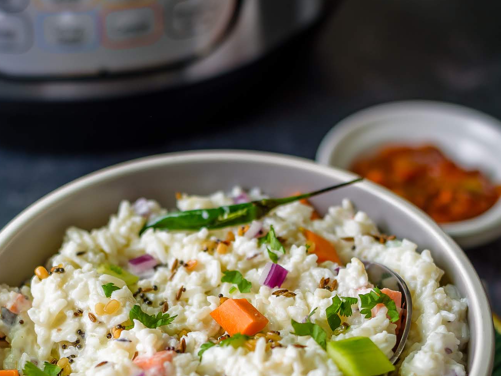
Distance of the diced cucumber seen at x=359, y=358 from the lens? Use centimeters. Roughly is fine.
32 centimeters.

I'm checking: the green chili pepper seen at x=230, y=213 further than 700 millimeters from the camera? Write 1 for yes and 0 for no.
0

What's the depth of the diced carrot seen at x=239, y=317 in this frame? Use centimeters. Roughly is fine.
33 centimeters.

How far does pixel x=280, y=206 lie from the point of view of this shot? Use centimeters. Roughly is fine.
38 centimeters.

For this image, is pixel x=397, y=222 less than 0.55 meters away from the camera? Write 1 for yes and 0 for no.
1

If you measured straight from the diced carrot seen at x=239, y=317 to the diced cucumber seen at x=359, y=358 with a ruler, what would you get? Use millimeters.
35 millimeters.

